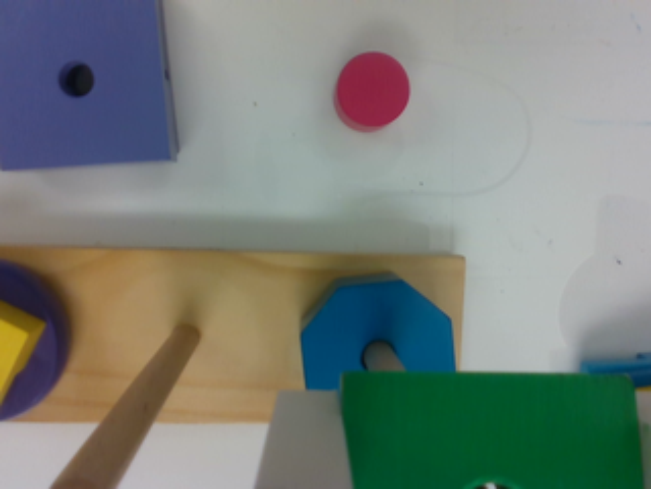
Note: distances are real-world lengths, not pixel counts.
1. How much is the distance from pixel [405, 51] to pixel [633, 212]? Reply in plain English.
It's about 14.7 cm.
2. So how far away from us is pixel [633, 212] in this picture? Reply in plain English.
The depth is 33.2 cm.
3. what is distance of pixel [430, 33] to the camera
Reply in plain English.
About 32.0 cm.
